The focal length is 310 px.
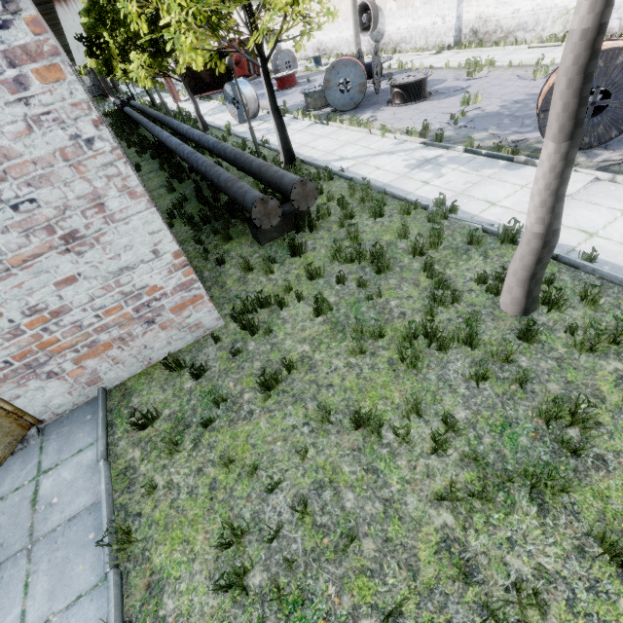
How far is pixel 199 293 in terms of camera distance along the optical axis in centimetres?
561

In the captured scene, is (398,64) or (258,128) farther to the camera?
(398,64)

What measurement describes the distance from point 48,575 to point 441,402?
5291 mm

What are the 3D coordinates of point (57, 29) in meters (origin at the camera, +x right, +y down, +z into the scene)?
(-6.24, -6.94, 7.67)

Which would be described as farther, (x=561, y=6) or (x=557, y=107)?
(x=561, y=6)

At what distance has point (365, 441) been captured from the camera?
403cm

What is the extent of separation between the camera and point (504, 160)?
8.45 meters

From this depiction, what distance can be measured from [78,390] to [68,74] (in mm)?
4653

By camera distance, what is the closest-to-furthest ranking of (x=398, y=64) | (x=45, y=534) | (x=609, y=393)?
(x=609, y=393), (x=45, y=534), (x=398, y=64)

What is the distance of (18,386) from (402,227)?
24.7 feet

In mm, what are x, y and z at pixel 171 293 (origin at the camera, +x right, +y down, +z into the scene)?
(-2398, -309, 5348)

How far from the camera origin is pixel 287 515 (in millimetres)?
3633

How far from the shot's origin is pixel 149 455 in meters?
4.57

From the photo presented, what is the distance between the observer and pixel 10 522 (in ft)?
14.1

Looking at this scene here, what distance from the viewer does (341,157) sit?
1130 cm

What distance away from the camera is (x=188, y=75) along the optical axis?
31.2 meters

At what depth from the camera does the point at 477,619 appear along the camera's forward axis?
2.74 m

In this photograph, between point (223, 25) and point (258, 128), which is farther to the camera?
point (258, 128)

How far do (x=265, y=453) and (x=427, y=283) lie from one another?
4029mm

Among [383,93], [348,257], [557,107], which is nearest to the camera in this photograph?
[557,107]

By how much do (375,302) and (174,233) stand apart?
7213 millimetres

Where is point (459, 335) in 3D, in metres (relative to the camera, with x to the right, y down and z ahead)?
(2.16, 0.35, 4.53)

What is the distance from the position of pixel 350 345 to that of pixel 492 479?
236 centimetres
